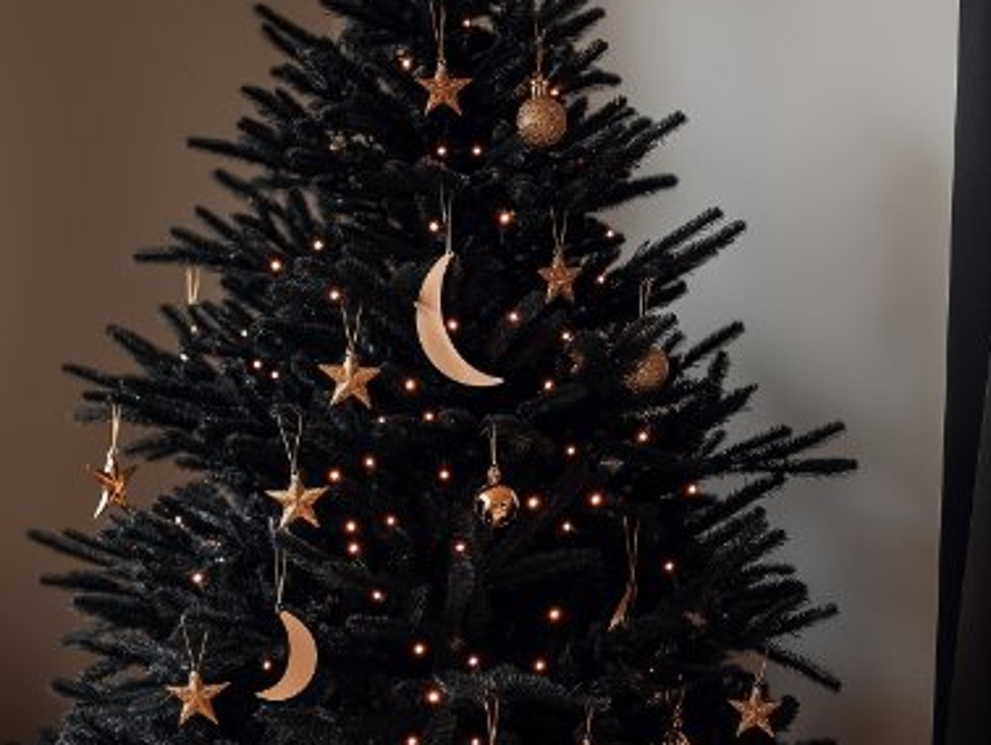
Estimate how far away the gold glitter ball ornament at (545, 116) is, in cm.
232.4
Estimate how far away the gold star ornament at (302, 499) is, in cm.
230.9
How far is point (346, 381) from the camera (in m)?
2.297
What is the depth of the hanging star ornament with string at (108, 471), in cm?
251.0
